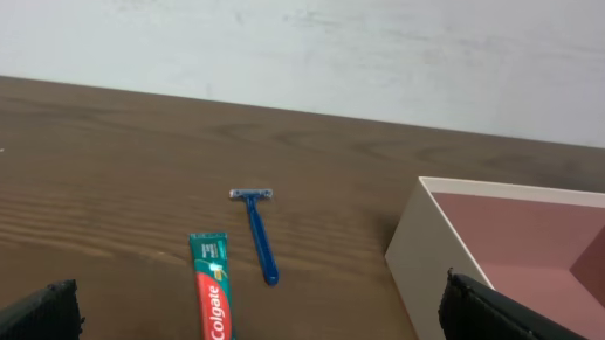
Say whether the toothpaste @ (207, 243) is left of the gripper.
Yes.
What's the range from the camera to the toothpaste @ (207, 243)?
326 mm.
